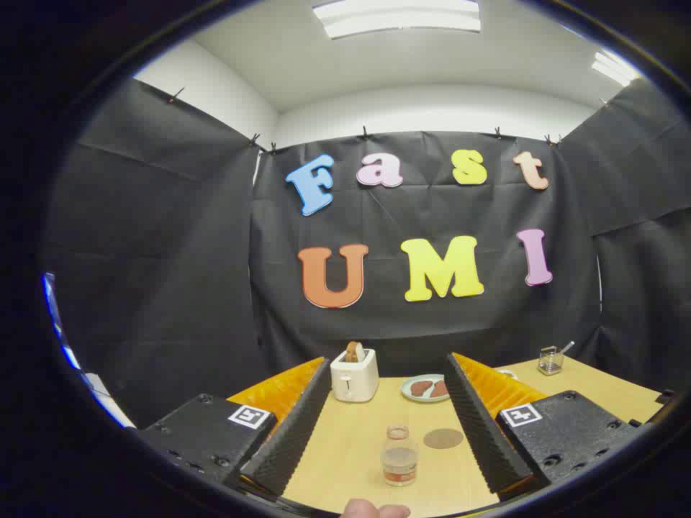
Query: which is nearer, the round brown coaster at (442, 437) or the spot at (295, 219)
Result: round brown coaster at (442, 437)
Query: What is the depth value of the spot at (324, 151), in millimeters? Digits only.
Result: 1266
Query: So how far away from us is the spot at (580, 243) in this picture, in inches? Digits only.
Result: 30.9
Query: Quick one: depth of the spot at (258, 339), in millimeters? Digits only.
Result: 1044
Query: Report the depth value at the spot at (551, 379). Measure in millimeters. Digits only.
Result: 478
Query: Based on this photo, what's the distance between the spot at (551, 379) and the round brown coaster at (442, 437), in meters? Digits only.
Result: 0.506
